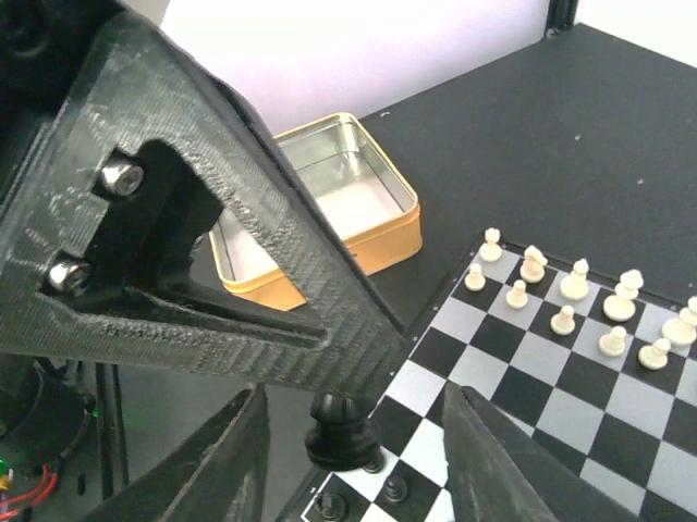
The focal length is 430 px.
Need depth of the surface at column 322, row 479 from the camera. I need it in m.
0.278

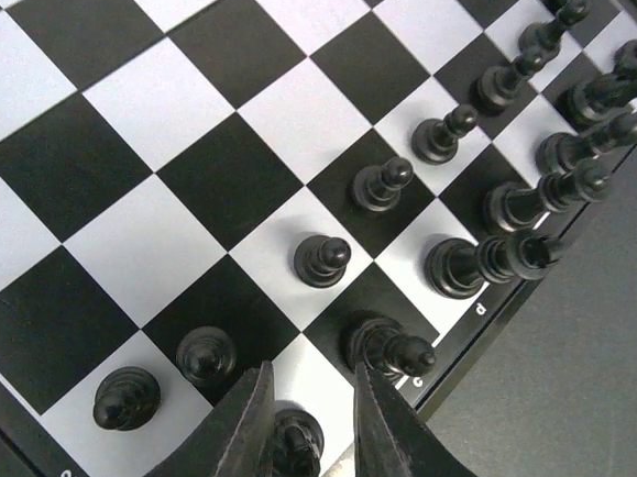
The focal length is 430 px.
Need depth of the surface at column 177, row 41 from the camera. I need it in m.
0.133

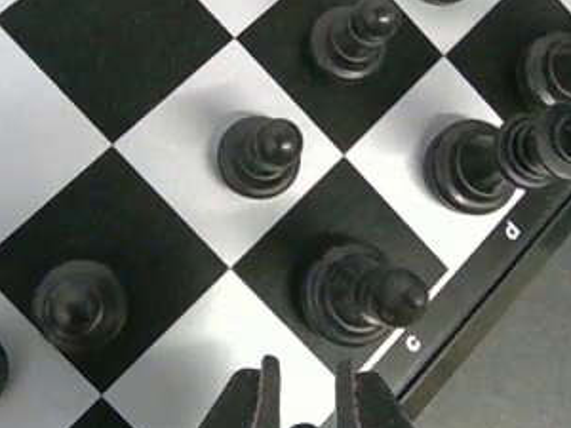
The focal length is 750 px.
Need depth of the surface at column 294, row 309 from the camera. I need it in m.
0.142

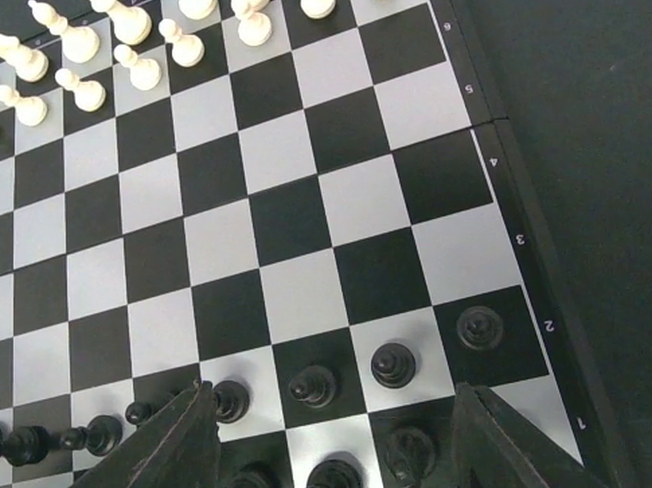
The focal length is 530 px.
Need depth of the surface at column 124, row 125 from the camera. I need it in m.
0.254

